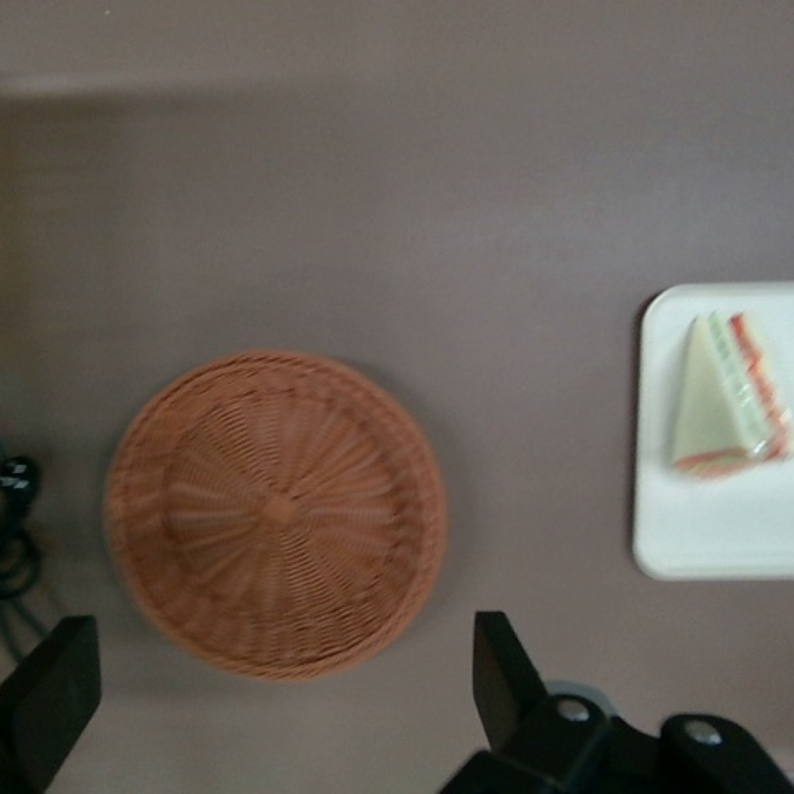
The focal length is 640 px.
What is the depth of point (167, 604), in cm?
57.8
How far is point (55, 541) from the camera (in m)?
0.619
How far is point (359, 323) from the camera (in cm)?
58.2
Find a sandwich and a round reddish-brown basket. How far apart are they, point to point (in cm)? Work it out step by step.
Sandwich: at (728, 399), depth ≈ 57.3 cm
Round reddish-brown basket: at (277, 511), depth ≈ 59.5 cm
Difference in the image plane ≈ 42.1 cm
Depth difference = 59.5 - 57.3 = 2.2 cm
Distance = √(difference in the image plane² + depth difference²) = √(42.1² + 2.2²) = 42.2 cm
